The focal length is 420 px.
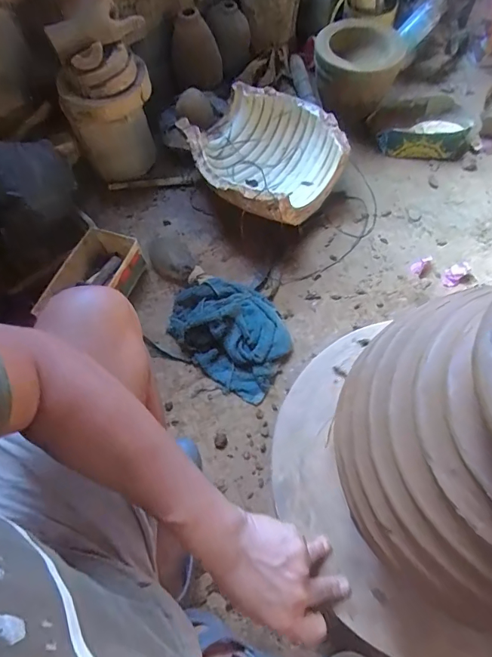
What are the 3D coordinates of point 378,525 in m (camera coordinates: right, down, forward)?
(0.105, 0.155, 0.332)

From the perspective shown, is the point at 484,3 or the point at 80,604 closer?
the point at 80,604

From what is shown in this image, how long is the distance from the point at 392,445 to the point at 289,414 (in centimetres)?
23.9

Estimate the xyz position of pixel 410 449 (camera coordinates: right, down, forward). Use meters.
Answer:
(0.118, 0.087, 0.301)

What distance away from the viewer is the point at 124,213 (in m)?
1.062

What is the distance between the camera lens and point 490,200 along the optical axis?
1.016 m

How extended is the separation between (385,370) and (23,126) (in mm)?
1021

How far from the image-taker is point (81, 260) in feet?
3.067

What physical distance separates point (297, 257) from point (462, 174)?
482 millimetres

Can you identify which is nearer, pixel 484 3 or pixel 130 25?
pixel 130 25

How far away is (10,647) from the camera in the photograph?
0.201m

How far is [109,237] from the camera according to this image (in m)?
0.923

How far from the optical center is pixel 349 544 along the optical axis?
0.484 m

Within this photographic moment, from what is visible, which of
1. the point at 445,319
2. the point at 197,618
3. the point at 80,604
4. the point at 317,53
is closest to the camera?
the point at 80,604

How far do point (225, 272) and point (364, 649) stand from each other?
751mm

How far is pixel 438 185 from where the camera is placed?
41.33 inches

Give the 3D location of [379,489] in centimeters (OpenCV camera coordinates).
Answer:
(10.6, 12.8, 33.3)

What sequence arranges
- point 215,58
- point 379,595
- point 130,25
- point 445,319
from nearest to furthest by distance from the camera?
point 445,319
point 379,595
point 130,25
point 215,58

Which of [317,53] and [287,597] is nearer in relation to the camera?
[287,597]

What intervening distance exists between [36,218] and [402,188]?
85.7cm

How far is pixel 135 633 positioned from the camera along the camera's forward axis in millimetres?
314

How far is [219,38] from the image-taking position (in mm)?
1227

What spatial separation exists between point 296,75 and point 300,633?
127.2cm
